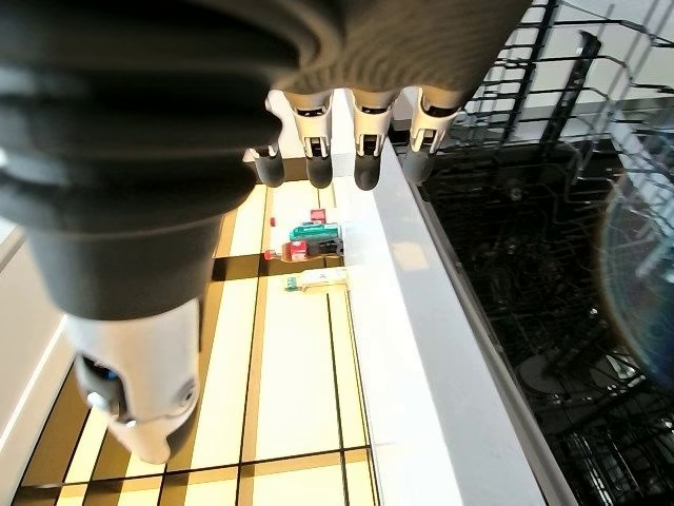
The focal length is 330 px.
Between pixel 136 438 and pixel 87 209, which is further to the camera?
pixel 136 438

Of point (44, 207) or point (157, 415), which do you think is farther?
point (157, 415)

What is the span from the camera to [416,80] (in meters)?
0.079

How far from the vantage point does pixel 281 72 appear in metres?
0.062

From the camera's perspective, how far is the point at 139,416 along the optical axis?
72mm

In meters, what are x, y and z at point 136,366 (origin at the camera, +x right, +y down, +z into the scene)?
(-0.037, 0.019, 0.067)

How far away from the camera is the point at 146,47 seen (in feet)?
0.148

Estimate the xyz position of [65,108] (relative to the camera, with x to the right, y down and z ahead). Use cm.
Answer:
(-3.3, -2.1, 4.3)

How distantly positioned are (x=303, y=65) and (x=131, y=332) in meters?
0.061

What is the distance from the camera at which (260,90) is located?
0.202 feet

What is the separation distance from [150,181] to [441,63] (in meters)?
0.067

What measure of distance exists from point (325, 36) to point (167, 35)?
0.029 metres

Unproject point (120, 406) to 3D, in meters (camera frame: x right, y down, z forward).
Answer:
(-0.041, 0.028, 0.069)

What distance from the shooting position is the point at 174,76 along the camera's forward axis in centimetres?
4.9

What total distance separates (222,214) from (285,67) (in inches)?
1.16

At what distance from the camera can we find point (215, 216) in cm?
6.2

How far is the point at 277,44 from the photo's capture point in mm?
57

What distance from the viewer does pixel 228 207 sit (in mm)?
64

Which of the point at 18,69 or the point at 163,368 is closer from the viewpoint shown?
the point at 18,69

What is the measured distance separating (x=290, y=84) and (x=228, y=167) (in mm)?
25
